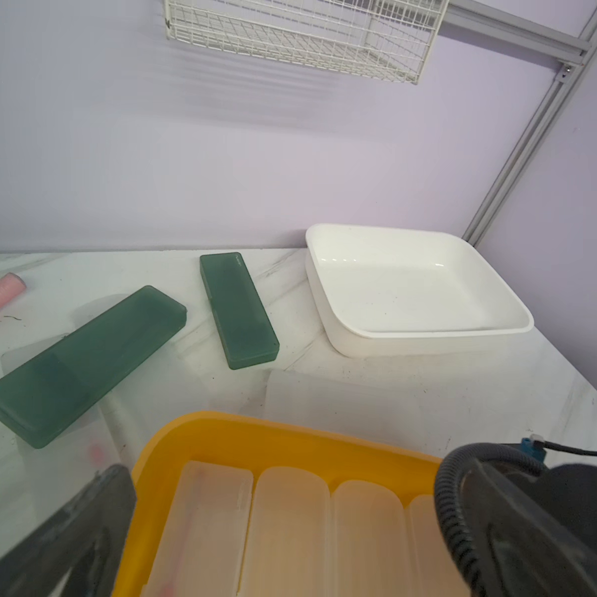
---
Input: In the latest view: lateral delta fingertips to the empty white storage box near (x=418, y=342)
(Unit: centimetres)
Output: 15.6 right
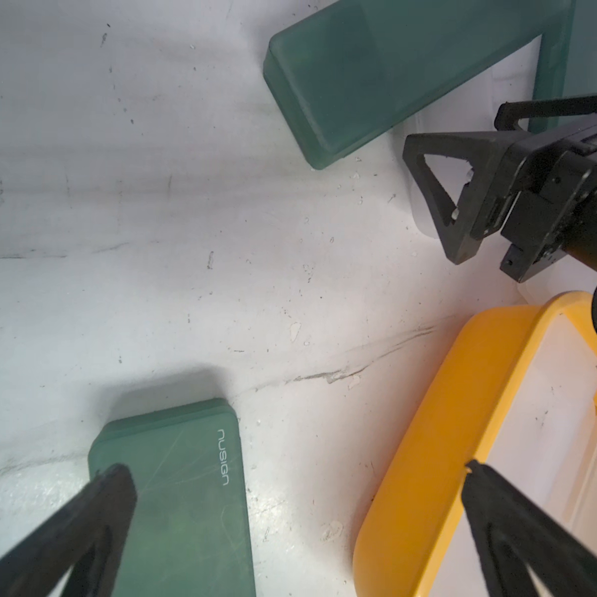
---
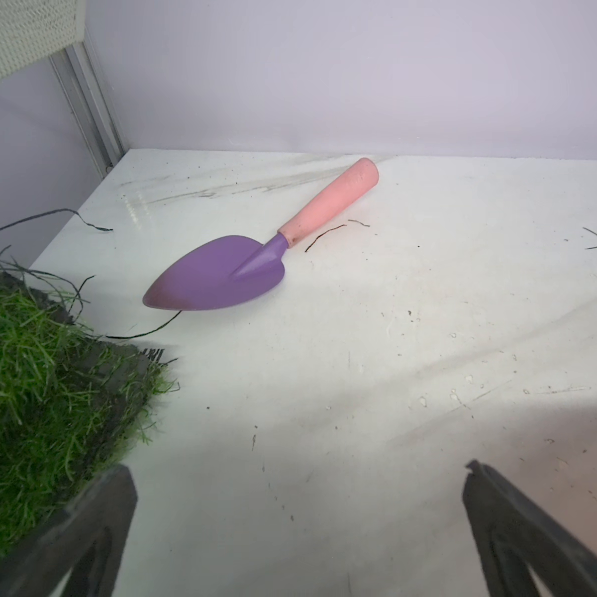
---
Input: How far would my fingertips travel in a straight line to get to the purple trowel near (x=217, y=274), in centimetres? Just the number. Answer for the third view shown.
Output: 17.9
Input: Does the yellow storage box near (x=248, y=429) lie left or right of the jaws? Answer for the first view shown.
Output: left
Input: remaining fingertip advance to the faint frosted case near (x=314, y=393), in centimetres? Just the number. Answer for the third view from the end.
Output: 25.0
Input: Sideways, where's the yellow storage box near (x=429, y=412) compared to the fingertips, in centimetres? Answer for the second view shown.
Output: 8.4 right
